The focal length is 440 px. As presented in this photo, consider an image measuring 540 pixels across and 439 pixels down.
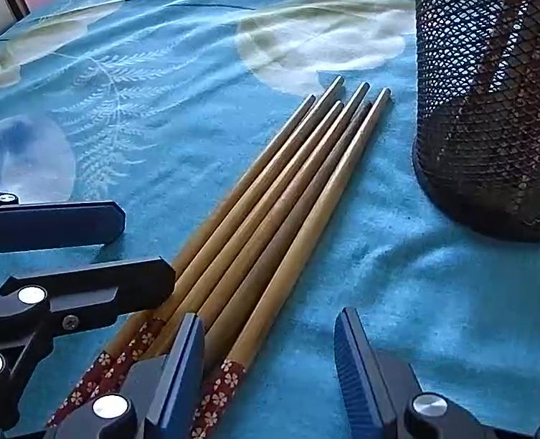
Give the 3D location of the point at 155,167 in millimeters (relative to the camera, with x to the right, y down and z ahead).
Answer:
(-54, -25, 203)

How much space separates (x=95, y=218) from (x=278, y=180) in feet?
0.245

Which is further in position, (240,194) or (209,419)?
(240,194)

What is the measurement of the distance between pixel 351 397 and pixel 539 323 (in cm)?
6.6

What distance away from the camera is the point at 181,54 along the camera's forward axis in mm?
275

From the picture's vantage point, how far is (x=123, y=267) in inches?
5.03

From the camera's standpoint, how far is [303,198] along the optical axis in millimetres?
165

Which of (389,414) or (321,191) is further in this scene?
(321,191)

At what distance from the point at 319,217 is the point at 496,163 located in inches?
2.53

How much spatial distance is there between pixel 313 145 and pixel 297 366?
9.4 cm

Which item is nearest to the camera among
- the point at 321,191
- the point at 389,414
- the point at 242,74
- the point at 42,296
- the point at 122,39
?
the point at 389,414

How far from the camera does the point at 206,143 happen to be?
0.206m

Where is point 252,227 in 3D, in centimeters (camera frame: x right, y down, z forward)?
(-0.6, 0.3, 15.9)

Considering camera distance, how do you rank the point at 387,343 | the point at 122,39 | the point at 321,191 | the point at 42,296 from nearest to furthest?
the point at 42,296, the point at 387,343, the point at 321,191, the point at 122,39

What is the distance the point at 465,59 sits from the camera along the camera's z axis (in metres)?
0.108

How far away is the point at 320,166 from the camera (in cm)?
17.5

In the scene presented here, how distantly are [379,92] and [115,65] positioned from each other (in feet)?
0.620

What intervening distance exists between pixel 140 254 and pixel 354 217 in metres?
0.084

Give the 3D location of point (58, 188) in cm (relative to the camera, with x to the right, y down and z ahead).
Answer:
(-11.0, -1.6, 21.0)

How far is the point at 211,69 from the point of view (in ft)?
0.829

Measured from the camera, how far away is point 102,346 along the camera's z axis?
14.4cm

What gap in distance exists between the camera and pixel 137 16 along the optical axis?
0.341 m
